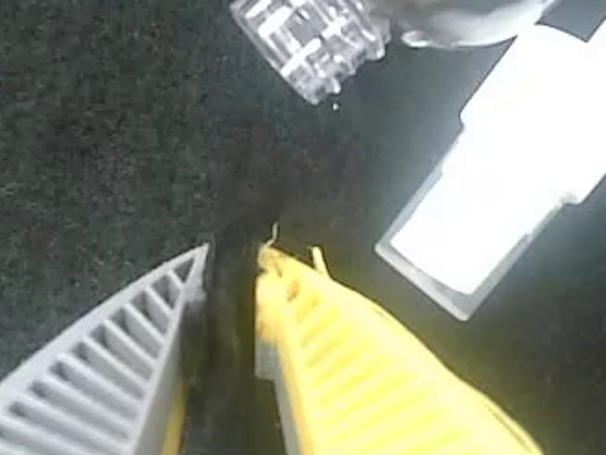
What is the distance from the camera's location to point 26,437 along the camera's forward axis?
93mm

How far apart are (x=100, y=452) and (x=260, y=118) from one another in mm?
63

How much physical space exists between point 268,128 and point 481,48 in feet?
0.123

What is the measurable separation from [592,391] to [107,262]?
8.0cm

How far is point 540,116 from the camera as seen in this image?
12.0 cm

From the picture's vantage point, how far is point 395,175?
13.7cm

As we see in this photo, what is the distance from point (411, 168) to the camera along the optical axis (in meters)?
0.137

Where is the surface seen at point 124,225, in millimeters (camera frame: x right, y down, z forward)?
(-29, 0, 138)

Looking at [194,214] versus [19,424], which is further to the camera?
[194,214]

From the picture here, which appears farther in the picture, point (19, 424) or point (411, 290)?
point (411, 290)

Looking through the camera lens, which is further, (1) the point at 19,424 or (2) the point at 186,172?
(2) the point at 186,172

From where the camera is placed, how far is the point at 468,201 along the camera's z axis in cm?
12.1

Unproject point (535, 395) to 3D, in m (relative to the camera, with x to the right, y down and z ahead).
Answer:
(0.037, 0.027, 0.137)

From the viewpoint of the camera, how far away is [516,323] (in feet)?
0.450

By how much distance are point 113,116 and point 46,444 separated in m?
0.063

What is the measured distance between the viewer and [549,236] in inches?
5.37

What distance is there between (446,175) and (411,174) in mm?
14

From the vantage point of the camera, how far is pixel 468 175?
12.2 cm

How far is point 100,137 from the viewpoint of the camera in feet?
0.458

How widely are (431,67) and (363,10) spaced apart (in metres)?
0.026

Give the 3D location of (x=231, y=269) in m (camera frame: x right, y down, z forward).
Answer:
(-0.012, 0.007, 0.138)
